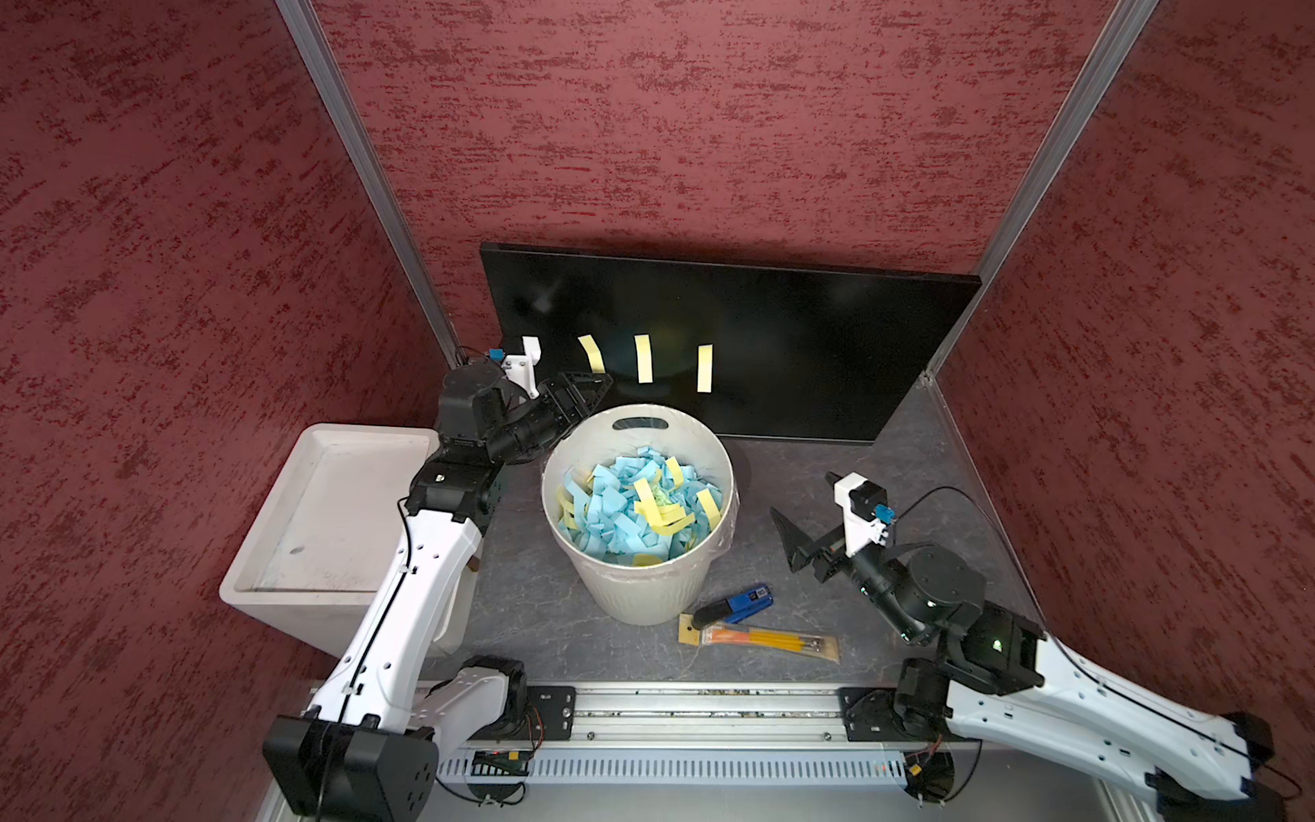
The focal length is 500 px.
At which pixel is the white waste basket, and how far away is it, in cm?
(672, 592), 71.2 cm
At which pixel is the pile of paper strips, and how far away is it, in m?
(644, 507), 0.717 m
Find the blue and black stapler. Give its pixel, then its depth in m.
(738, 607), 0.866 m
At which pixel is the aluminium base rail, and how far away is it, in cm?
(764, 714), 76.4 cm
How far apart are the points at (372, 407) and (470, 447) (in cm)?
51.4
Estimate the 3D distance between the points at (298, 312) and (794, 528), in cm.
77.5
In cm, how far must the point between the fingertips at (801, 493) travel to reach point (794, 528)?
7.1
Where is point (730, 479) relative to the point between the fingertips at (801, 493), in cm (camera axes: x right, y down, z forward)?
-9.1, -1.6, 2.3
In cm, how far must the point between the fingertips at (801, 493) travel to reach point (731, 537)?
11.2
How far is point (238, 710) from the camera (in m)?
0.647
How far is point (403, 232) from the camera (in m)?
0.976
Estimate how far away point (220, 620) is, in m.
0.617
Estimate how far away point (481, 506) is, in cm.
51.2
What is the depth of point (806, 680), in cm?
79.1
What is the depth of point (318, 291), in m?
0.784
